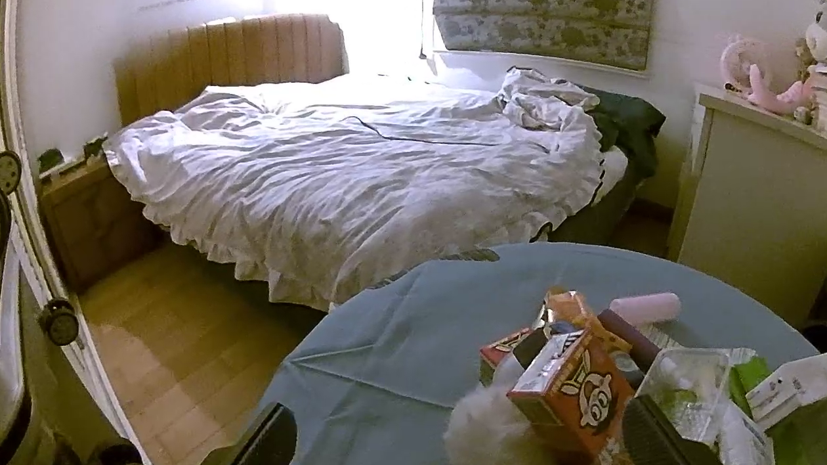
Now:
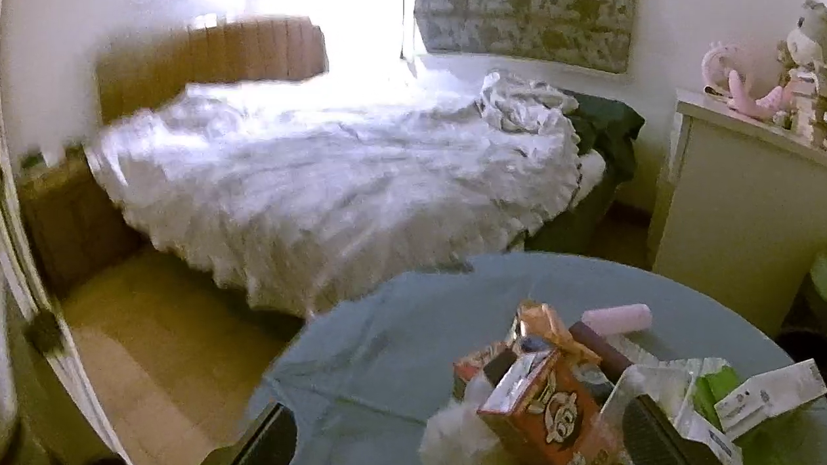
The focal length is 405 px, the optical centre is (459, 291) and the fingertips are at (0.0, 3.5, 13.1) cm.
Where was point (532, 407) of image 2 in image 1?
[566, 387]
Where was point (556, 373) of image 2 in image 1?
[590, 352]
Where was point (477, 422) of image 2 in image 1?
[507, 405]
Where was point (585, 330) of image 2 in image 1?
[613, 317]
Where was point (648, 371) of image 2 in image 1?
[680, 358]
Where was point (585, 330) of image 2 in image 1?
[614, 318]
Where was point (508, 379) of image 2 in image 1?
[540, 361]
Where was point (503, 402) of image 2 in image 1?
[535, 382]
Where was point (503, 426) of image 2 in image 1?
[536, 408]
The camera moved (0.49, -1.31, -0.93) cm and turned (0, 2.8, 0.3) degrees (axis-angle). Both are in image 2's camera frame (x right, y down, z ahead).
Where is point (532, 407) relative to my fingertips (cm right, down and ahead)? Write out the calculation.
In image 1: (566, 387)
Lens distortion: small
With the camera's turn undone = (566, 387) rotated by (0, -2.8, -0.3) degrees = (546, 385)
Shift in y = 385 - 407 = -22 px
Pixels from centre = 385 - 291 = 94 px
Depth = (focal length · move down - pixels from centre · move ahead) / shift = (405 · (-1.31) - 94 · (-0.93)) / (-22) = (-530.55 - (-87.42)) / (-22) = -443.13 / (-22) = 20.1 cm
Right of the camera ≈ 3.8 cm
Down from the camera ≈ 6.0 cm
Offset = (right, down, depth) - fingertips = (3.8, 6.0, 20.1) - (0.0, 3.5, 13.1) = (3.8, 2.5, 7.0) cm
Would closing now pinch that exact spot? no
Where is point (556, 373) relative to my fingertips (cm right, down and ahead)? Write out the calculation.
In image 1: (590, 352)
Lens distortion: small
With the camera's turn undone = (590, 352) rotated by (0, -2.8, -0.3) degrees = (569, 350)
Shift in y = 350 - 373 = -23 px
Pixels from centre = 350 - 291 = 59 px
Depth = (focal length · move down - pixels from centre · move ahead) / shift = (405 · (-1.31) - 59 · (-0.93)) / (-23) = (-530.55 - (-54.87)) / (-23) = -475.68 / (-23) = 20.7 cm
Right of the camera ≈ 5.1 cm
Down from the camera ≈ 4.3 cm
Offset = (right, down, depth) - fingertips = (5.1, 4.3, 20.7) - (0.0, 3.5, 13.1) = (5.1, 0.8, 7.6) cm
Would closing now pinch that exact spot? no
